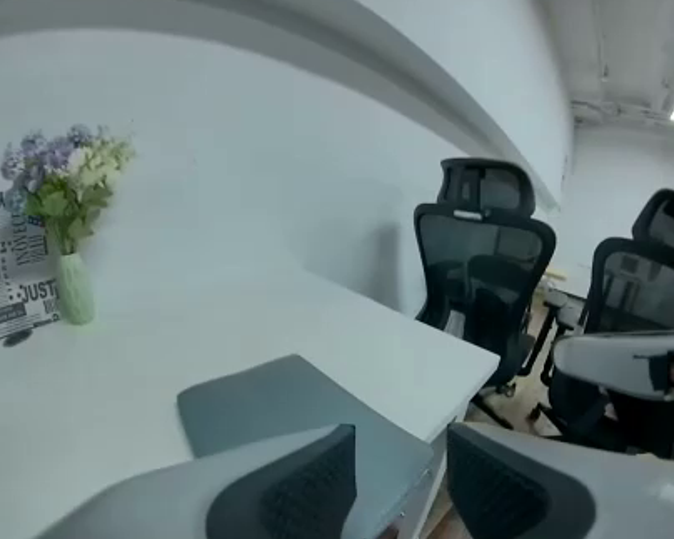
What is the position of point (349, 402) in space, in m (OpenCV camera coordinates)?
(0.008, 0.135, 0.235)

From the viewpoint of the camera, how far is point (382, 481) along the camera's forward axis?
145 millimetres

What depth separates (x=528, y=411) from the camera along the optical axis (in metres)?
0.998

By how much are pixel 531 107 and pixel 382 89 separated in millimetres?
1409

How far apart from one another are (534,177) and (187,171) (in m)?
2.452

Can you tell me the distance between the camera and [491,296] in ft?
2.464

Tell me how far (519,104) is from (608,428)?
69.26 inches

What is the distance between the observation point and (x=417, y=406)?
0.240 metres

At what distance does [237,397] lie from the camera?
238 millimetres

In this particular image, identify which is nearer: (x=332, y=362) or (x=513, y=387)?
(x=332, y=362)

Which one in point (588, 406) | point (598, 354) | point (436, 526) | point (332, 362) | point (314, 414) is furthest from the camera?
point (436, 526)

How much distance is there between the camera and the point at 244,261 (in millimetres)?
670

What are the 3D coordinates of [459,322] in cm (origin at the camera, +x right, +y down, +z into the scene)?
(44.2, 19.0, 82.6)

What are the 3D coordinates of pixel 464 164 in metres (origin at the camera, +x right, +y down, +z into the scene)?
(0.369, -0.333, 0.683)

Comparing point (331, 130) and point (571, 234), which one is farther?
point (571, 234)

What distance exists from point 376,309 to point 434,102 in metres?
0.989

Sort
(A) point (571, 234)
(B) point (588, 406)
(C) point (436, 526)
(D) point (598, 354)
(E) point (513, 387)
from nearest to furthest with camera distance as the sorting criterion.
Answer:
(D) point (598, 354)
(B) point (588, 406)
(C) point (436, 526)
(E) point (513, 387)
(A) point (571, 234)

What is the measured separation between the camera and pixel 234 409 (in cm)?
22.1

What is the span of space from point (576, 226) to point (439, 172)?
3.683 metres

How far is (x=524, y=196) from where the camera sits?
60.6 cm

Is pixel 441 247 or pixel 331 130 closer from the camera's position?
pixel 331 130

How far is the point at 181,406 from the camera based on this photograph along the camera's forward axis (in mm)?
221

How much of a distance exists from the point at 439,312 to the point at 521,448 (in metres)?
0.962
